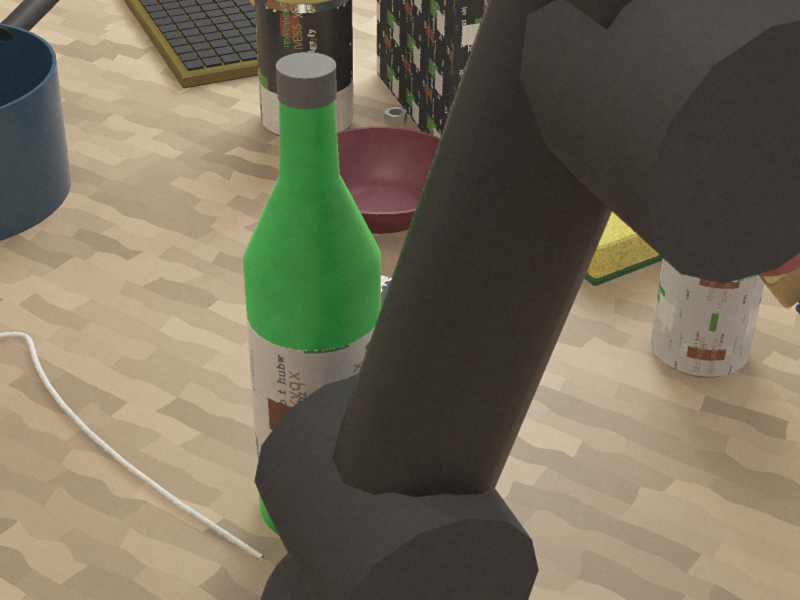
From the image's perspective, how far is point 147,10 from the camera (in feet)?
4.635

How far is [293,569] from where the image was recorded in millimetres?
732

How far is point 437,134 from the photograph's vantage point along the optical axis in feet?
3.895

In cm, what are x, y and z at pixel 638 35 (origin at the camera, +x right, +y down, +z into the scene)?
(8.7, -9.6, 47.4)

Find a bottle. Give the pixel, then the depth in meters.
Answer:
[307,258], 0.682 meters

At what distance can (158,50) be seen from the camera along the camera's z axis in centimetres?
136.0

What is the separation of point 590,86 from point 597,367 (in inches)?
18.76

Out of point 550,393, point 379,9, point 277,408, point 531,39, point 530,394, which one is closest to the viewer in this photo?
point 531,39

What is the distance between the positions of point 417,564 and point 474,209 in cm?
17.3

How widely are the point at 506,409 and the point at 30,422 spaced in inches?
16.17

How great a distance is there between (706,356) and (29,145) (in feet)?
1.821

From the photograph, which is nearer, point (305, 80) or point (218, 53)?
point (305, 80)

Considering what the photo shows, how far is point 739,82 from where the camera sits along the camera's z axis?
1.482 ft

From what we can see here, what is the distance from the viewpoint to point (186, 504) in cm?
82.2

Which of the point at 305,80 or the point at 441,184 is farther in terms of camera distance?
the point at 305,80

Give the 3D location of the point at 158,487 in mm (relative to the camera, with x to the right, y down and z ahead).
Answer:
(-154, 119, 829)

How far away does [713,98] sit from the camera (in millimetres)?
451

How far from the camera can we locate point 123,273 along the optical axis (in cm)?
103.1
